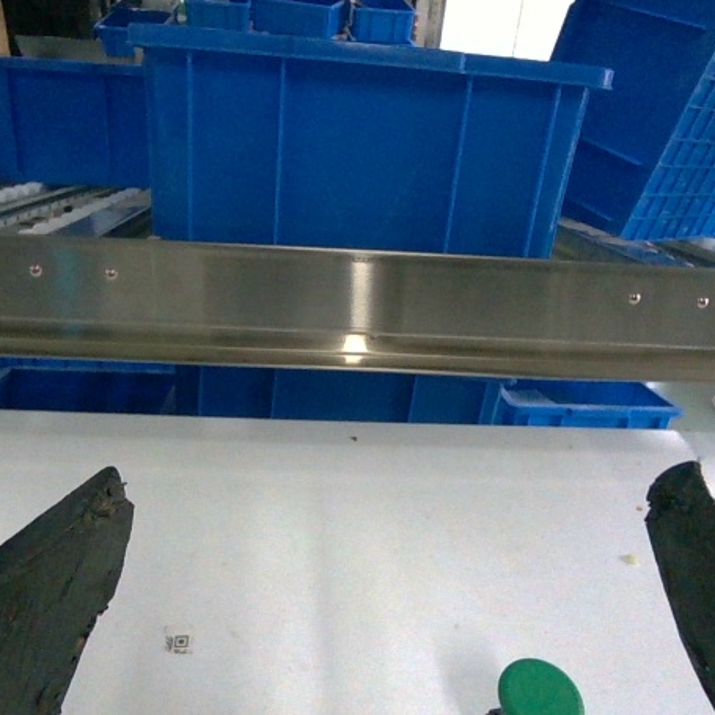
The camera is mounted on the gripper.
1. Find the gripper-frame vertical offset from the pointing axis to the green button at pixel [533, 687].
Down 222 mm
2. Does the green button at pixel [533, 687] lie left or right of the jaws?
Right
